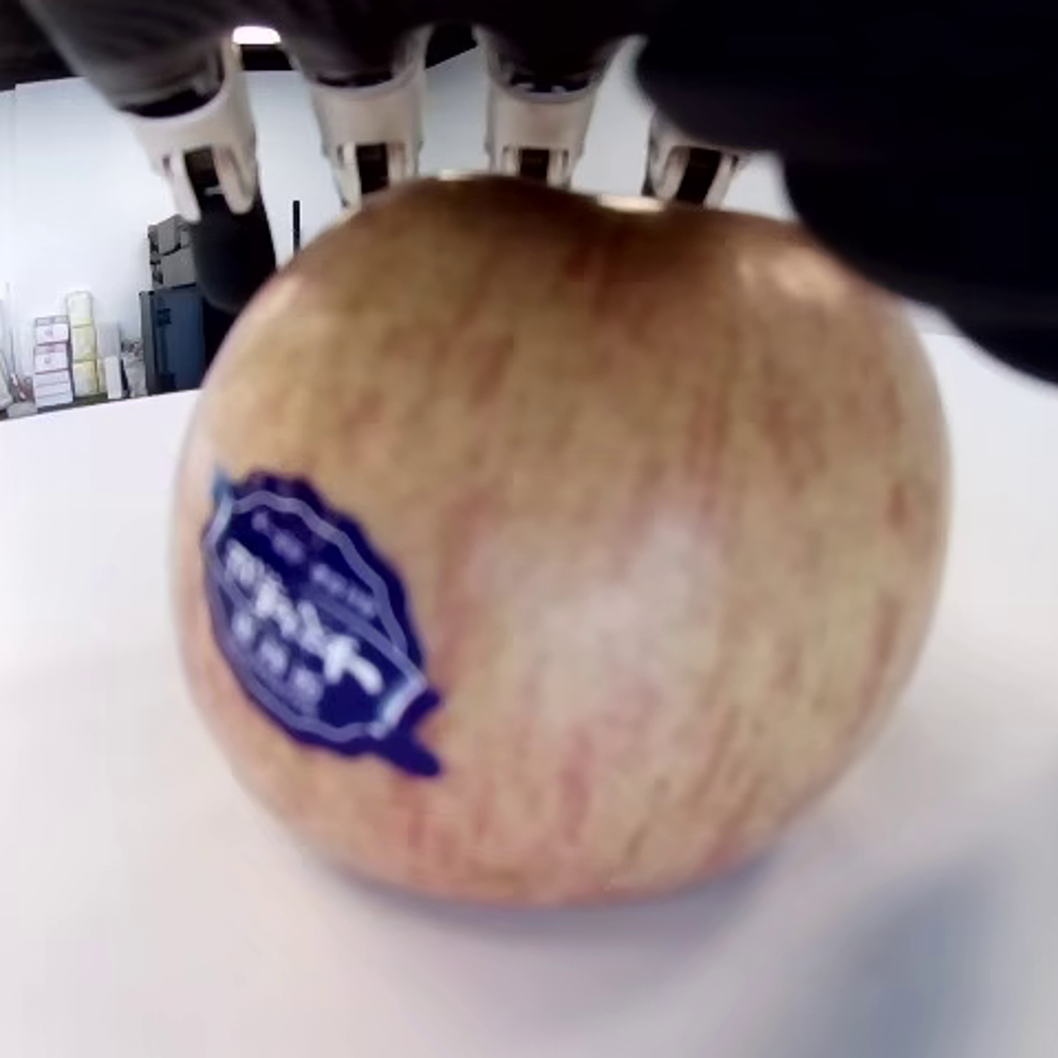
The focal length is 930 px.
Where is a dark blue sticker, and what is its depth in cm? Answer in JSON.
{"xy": [311, 622], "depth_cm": 7.0}
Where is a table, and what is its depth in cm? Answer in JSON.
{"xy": [7, 882], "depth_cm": 9.7}
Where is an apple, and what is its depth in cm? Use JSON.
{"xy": [558, 541], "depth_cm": 6.6}
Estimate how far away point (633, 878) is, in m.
0.078
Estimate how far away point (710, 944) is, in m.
0.088
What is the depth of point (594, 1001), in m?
0.082
